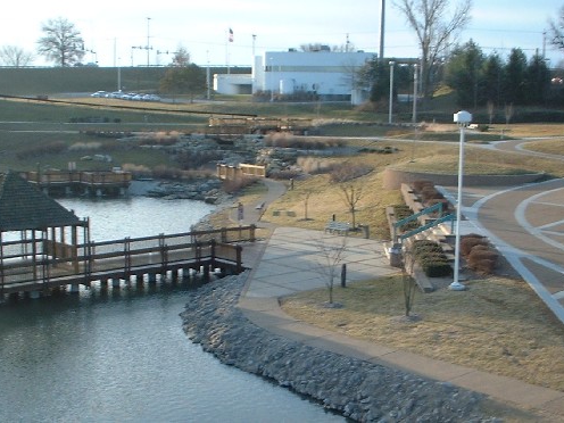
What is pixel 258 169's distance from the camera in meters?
56.9

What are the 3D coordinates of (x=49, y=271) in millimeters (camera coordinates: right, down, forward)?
(-7566, 1943, 27909)

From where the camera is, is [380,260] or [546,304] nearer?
[546,304]

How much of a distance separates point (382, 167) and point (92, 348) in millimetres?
30658

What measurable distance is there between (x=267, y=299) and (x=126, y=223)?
1922cm

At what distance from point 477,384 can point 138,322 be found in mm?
11253

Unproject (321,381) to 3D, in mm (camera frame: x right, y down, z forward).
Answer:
(889, 3853, 19531)

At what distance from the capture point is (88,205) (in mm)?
51056

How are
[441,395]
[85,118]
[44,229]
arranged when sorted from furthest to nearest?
[85,118]
[44,229]
[441,395]

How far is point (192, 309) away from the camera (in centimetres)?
2648

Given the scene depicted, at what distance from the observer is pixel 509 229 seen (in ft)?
102

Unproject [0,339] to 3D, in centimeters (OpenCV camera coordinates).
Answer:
(-779, 354, 2372)

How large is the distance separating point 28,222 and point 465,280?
13787mm

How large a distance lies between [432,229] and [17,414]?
16.6 m

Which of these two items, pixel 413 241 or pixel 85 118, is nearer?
pixel 413 241

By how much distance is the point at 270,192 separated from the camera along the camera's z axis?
4937 cm

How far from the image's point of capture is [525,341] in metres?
19.8

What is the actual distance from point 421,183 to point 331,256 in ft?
32.1

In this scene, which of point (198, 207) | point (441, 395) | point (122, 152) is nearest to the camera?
point (441, 395)

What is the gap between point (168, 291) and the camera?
29338 millimetres

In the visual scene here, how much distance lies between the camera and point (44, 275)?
1083 inches

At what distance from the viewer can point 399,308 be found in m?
23.3

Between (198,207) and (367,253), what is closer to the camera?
(367,253)
